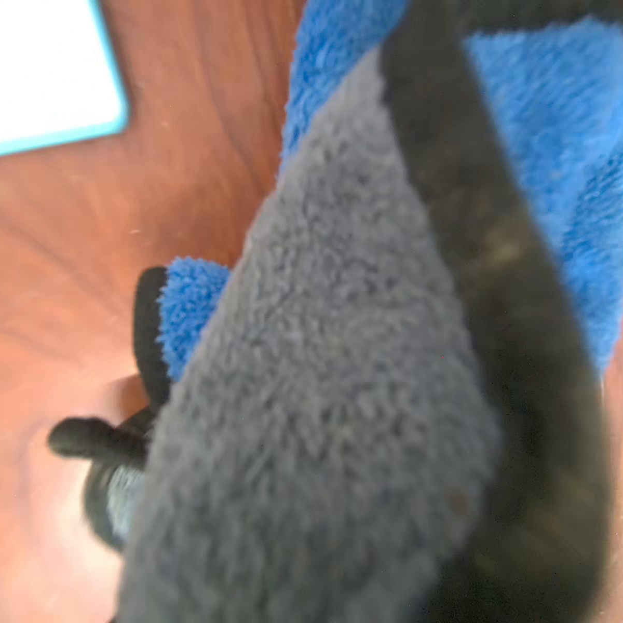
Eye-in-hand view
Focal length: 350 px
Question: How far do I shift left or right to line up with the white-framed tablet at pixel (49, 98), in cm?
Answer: 6.9 cm to the left

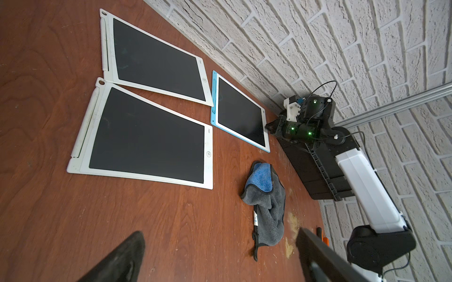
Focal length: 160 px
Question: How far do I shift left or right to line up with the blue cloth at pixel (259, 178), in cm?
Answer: 10.5 cm to the right

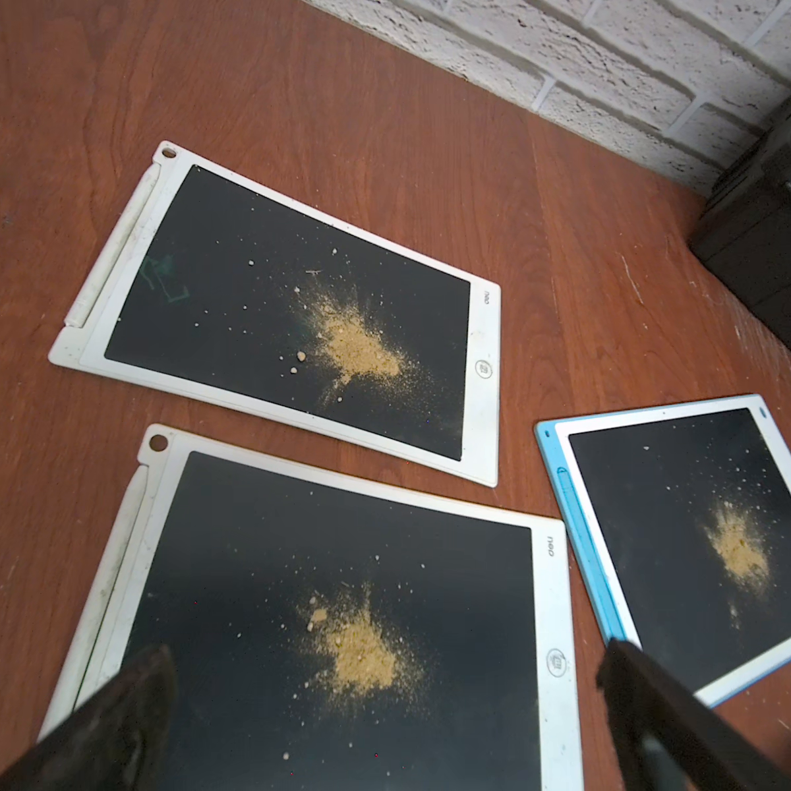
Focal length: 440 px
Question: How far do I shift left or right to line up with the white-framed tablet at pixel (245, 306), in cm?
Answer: 8.6 cm to the left

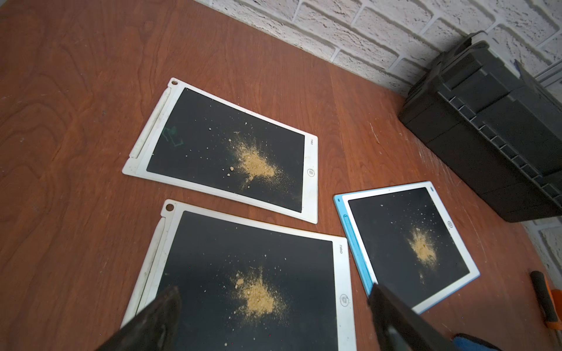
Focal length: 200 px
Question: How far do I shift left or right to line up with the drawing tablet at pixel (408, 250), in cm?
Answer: 22.4 cm to the right

